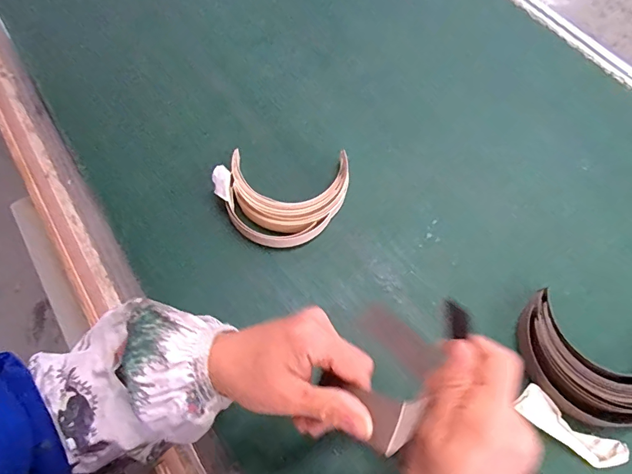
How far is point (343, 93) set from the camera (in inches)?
24.69

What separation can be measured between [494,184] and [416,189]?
0.385ft

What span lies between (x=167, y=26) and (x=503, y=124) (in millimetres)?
643

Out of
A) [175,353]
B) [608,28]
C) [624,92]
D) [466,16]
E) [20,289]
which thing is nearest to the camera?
[175,353]

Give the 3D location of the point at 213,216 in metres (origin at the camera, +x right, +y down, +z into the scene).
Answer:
(-0.133, -0.027, 0.539)

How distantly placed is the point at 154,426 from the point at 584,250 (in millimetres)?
536

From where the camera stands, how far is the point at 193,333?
11.44 inches

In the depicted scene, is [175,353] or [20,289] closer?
[175,353]

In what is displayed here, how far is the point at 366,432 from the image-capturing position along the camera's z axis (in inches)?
8.83

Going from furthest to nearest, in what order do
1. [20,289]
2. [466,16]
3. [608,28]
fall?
[608,28], [20,289], [466,16]

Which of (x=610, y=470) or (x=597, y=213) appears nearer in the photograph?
(x=610, y=470)

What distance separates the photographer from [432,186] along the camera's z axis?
0.581 meters

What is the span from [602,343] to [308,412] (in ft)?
1.371

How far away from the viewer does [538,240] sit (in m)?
0.548

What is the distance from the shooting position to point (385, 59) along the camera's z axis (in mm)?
675

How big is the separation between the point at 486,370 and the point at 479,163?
17.11 inches

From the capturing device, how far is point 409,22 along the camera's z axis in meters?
0.723

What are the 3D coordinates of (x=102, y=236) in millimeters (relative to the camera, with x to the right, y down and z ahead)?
(-281, 0, 544)

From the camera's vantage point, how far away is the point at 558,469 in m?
0.424

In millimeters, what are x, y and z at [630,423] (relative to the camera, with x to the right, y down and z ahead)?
(328, 195, 432)

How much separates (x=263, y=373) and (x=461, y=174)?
452mm

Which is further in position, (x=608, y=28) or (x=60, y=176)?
(x=608, y=28)

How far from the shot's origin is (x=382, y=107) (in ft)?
2.083
